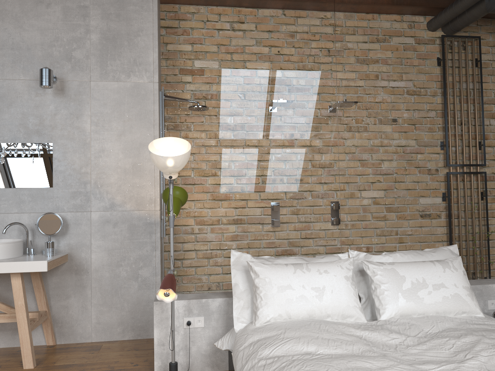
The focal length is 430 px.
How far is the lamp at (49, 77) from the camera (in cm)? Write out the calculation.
Endpoints: (47, 67), (47, 88)
Real size ≈ 17.6 cm
Size in pixels = 88 − 67 = 21 px
Distance from the camera = focal length × real size ÷ size in pixels = 430 × 17.6 ÷ 21 = 360.4 cm
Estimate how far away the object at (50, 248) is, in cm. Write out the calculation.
Endpoints: (49, 241), (49, 256)
Real size ≈ 12.0 cm
Size in pixels = 256 − 241 = 15 px
Distance from the camera = focal length × real size ÷ size in pixels = 430 × 12.0 ÷ 15 = 344.0 cm
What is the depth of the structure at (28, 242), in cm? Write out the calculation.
Endpoints: (4, 227), (36, 254)
Real size ≈ 33.3 cm
Size in pixels = √((36 − 4)² + (254 − 227)²) = 42 px
Distance from the camera = focal length × real size ÷ size in pixels = 430 × 33.3 ÷ 42 = 340.9 cm
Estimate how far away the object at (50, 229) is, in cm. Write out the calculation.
Endpoints: (54, 213), (43, 254)
Real size ≈ 35.5 cm
Size in pixels = √((54 − 43)² + (254 − 213)²) = 42 px
Distance from the camera = focal length × real size ÷ size in pixels = 430 × 35.5 ÷ 42 = 363.5 cm
